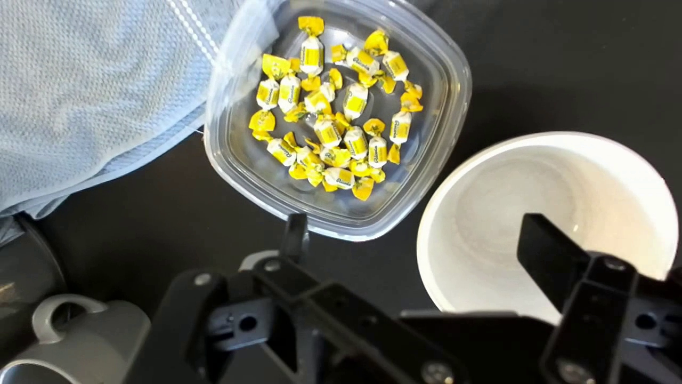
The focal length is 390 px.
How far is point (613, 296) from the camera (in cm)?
9.3
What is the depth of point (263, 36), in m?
0.281
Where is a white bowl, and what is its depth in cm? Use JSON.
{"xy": [565, 175], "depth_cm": 30.7}
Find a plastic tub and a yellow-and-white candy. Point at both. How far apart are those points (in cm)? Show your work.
Plastic tub: at (344, 217), depth ≈ 31.9 cm
Yellow-and-white candy: at (356, 92), depth ≈ 29.7 cm
Difference in the image plane ≈ 9.7 cm
Depth difference = 31.9 - 29.7 = 2.2 cm
Straight-line distance = √(difference in the image plane² + depth difference²) = √(9.7² + 2.2²) = 9.9 cm
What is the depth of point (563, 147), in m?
0.259
